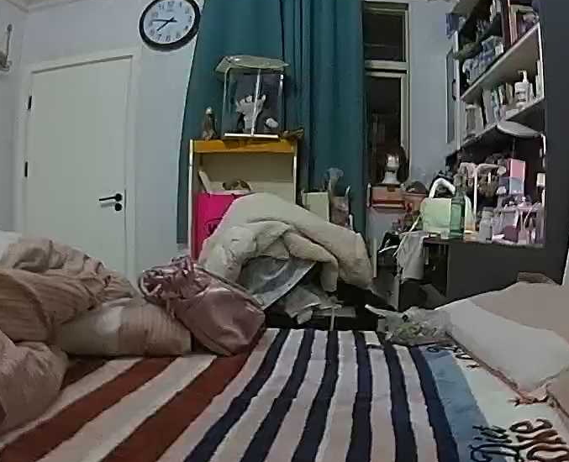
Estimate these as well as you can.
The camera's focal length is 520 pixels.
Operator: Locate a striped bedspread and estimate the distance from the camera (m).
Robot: 305,412, 0.82 meters
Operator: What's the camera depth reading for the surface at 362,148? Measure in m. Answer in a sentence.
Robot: Measured from the camera, the surface at 362,148 is 3.10 meters away.
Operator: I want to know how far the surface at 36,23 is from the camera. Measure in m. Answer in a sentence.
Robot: The distance between the lens and the surface at 36,23 is 3.40 meters.
